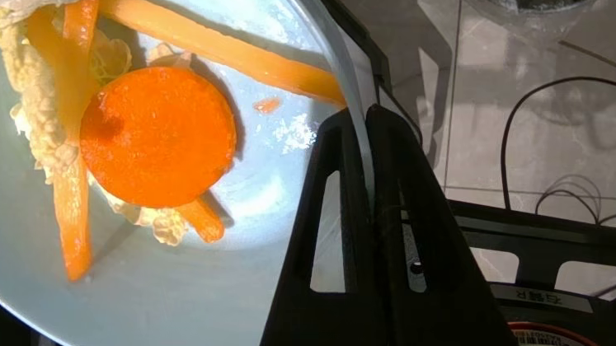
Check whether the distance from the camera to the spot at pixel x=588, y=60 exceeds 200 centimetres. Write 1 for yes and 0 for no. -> 0
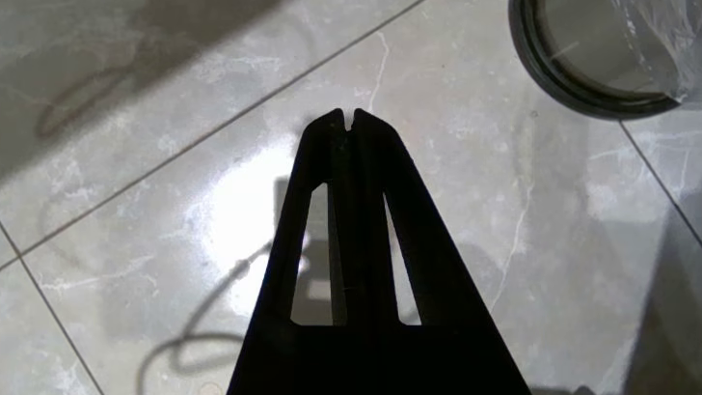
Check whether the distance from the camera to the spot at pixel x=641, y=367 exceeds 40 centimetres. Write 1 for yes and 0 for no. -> 1
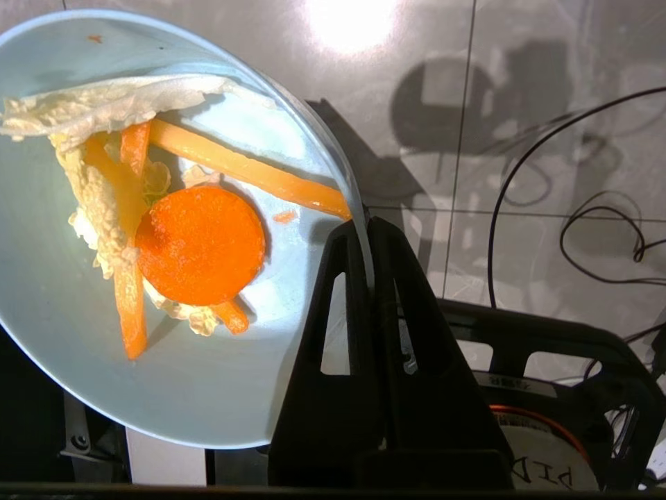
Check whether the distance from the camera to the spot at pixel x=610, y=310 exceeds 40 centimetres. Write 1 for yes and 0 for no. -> 1
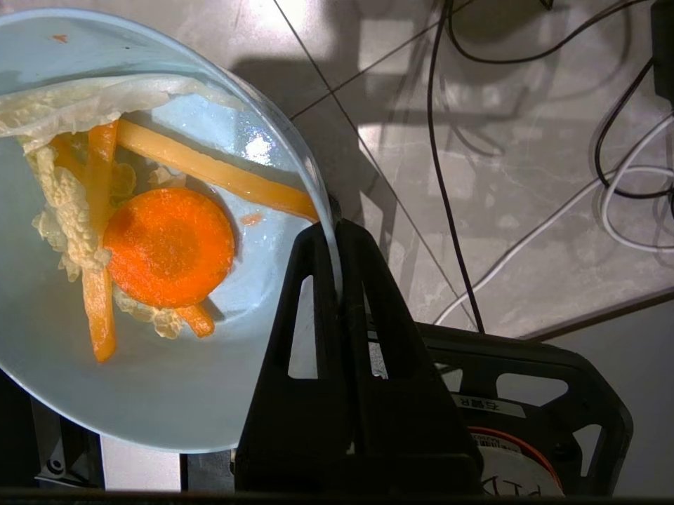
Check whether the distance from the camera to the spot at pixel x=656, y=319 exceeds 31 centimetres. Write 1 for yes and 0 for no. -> 1
